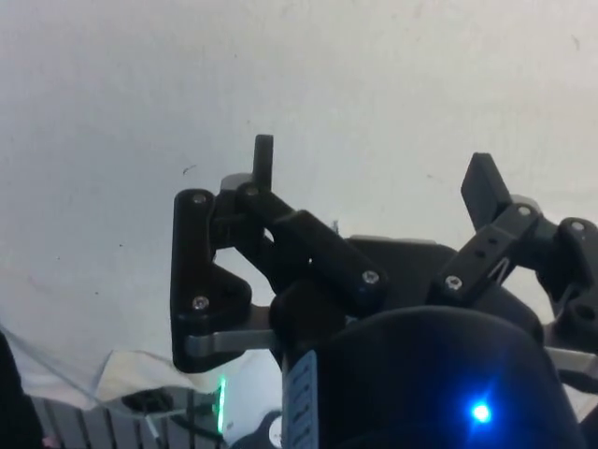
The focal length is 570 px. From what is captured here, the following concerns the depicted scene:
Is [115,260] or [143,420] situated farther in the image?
[143,420]

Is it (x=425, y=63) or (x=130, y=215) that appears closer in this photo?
(x=425, y=63)

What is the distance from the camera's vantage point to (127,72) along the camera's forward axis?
1.522ft

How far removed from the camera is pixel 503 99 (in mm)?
481

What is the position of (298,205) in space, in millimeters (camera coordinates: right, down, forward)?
(-2, -29, 560)

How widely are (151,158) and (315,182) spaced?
153 mm

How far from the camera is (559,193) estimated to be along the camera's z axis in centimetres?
54.9

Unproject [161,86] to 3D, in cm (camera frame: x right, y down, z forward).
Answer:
(-11.5, -12.2, 47.2)

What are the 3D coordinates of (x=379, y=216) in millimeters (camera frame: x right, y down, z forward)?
(80, -18, 572)

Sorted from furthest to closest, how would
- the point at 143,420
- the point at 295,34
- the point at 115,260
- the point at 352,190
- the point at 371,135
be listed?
the point at 143,420 > the point at 115,260 > the point at 352,190 > the point at 371,135 > the point at 295,34

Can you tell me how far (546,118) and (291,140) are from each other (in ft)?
0.72

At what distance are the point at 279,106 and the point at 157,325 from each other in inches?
13.42

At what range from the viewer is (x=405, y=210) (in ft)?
1.85

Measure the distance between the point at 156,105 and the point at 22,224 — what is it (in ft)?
0.69

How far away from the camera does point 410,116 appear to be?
49.2 cm

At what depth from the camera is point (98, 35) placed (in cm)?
44.3

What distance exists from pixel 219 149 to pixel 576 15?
0.31 meters

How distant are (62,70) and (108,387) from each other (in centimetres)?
46.6

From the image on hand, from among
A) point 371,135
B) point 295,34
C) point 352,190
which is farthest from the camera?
point 352,190

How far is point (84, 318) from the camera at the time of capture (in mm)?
684

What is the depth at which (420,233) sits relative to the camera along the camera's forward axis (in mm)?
586

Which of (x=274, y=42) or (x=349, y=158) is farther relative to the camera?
(x=349, y=158)

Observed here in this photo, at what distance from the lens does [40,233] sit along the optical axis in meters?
0.59
